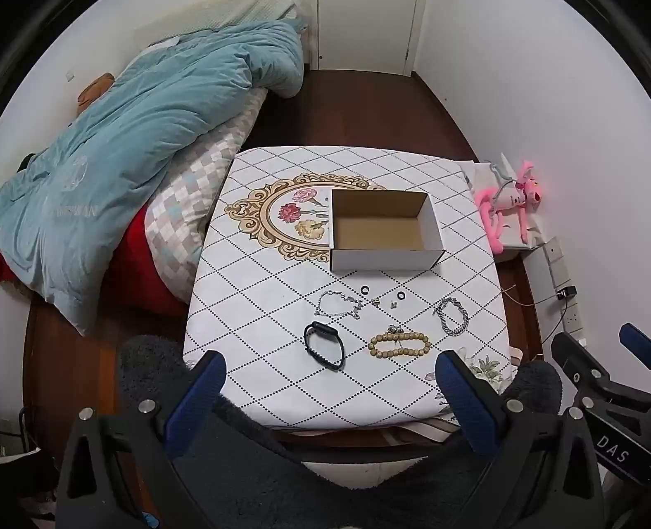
[request] Is the open cardboard box at pixel [385, 257] farther from the camera than the spot at [359, 226], or is it the other way around?
[reply] the spot at [359, 226]
[request] What's the camera's distance to the table at pixel [253, 368], in cm?
[reply] 34.0 cm
[request] What's the camera's distance to the spot at [300, 409], in cm?
[reply] 31.5 cm
